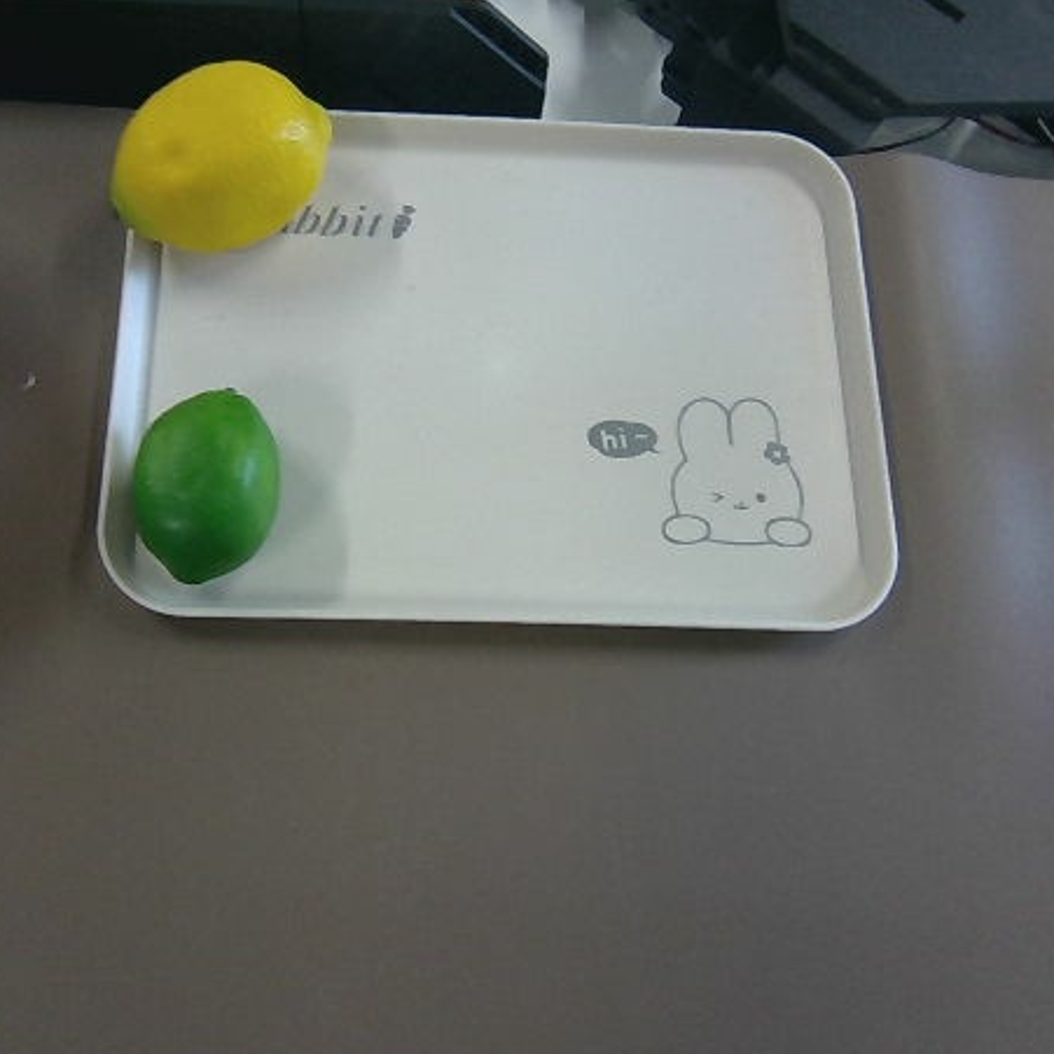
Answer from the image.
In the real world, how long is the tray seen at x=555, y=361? Probably 30.8 centimeters.
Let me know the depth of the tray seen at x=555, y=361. The depth is 45.1 centimeters.
